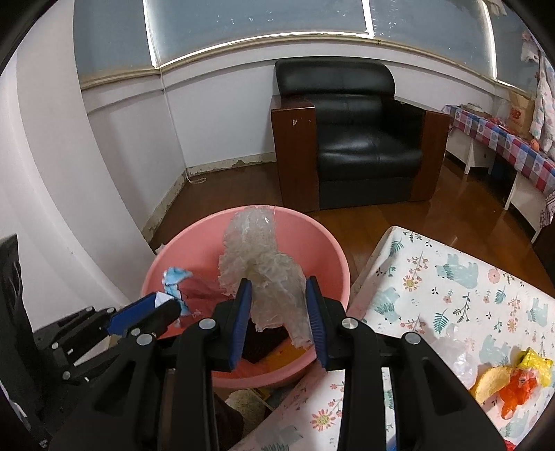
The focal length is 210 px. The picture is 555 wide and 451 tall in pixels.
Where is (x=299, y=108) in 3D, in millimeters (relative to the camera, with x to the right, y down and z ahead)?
(81, -474, 745)

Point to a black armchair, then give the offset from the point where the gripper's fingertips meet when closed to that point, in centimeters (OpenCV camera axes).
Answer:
(350, 139), offset (35.4, -47.6, 81.5)

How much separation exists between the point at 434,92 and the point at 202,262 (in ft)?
6.84

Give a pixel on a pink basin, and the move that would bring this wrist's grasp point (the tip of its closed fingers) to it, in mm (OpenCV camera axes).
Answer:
(312,243), offset (40, -19, 129)

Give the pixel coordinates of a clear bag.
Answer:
(458, 357)

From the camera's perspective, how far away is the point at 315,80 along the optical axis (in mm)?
1089

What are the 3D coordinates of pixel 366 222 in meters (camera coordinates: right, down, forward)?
(0.441, -0.033, 1.005)

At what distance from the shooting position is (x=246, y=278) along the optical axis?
115 mm

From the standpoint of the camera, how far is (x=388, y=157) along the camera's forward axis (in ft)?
2.83

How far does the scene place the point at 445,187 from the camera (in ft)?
3.80

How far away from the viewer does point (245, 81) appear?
4.109 feet

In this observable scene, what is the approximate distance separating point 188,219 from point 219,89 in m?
0.97

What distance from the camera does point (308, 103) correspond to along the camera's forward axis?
832mm

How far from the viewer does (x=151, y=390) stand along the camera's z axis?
0.144ft

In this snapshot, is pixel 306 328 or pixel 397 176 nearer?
pixel 306 328

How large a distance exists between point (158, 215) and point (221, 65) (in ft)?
3.71

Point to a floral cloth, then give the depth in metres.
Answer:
(451, 278), 0.190 metres

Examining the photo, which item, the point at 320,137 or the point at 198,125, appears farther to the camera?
the point at 198,125

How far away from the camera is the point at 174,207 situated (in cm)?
136.2

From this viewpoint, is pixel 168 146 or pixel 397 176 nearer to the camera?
pixel 397 176

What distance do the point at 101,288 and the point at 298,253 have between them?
78.2 centimetres
